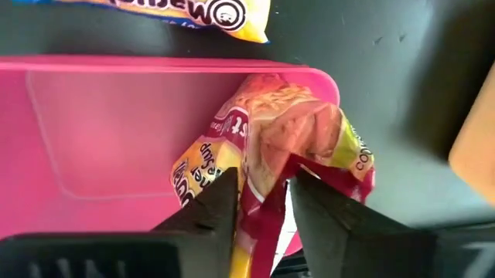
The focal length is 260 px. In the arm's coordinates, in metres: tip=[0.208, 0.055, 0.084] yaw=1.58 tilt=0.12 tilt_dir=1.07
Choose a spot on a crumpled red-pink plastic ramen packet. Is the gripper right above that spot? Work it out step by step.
Crumpled red-pink plastic ramen packet: pixel (270, 147)
Where the gripper would land: (270, 180)
Gap right in the image: about -0.003 m
Gap up in the image: about 0.021 m
Image right, in the arm's axes = (cos(yaw), sin(yaw)) = (cos(1.58), sin(1.58)) = (-0.009, 1.000)
Image up, in the arm's axes = (-sin(yaw), cos(yaw)) = (-1.000, -0.009)
Move = gap right * image right + gap up * image up = -0.003 * (-0.009, 1.000) + 0.021 * (-1.000, -0.009) = (-0.021, -0.003) m
New position = tip + move = (0.208, 0.055) + (-0.021, -0.003) = (0.187, 0.052) m
Length of the move = sqrt((-0.021)^2 + (-0.003)^2) = 0.021 m
Lined up (within 0.02 m)? 0.021 >= 0.02, so no
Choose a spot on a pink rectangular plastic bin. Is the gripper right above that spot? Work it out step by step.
Pink rectangular plastic bin: pixel (116, 123)
Where the gripper would land: (270, 180)
Gap right in the image: about -0.099 m
Gap up in the image: about -0.006 m, ignoring height (the point only appears above the landing spot because of the viewpoint)
Image right, in the arm's axes = (cos(yaw), sin(yaw)) = (cos(1.58), sin(1.58)) = (-0.009, 1.000)
Image up, in the arm's axes = (-sin(yaw), cos(yaw)) = (-1.000, -0.009)
Move = gap right * image right + gap up * image up = -0.099 * (-0.009, 1.000) + (-0.006) * (-1.000, -0.009) = (0.007, -0.099) m
New position = tip + move = (0.208, 0.055) + (0.007, -0.099) = (0.215, -0.044) m
Length of the move = sqrt(0.007^2 + (-0.099)^2) = 0.099 m
Lined up (within 0.02 m)? 0.099 >= 0.02, so no
